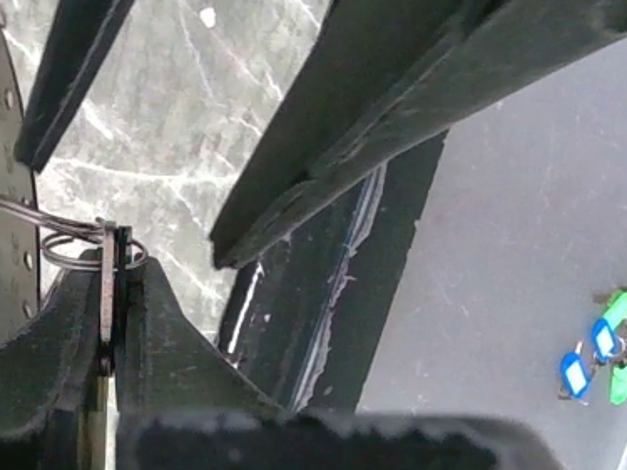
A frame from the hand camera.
(1) How far away from the viewer does the spot at (560, 126) sit in inches?
Solution: 22.8 in
(2) How far away from the viewer does the spot at (582, 372) sit in inches?
Solution: 26.9 in
(3) How far away from the viewer does the spot at (291, 59) sit in inches?
Solution: 16.0 in
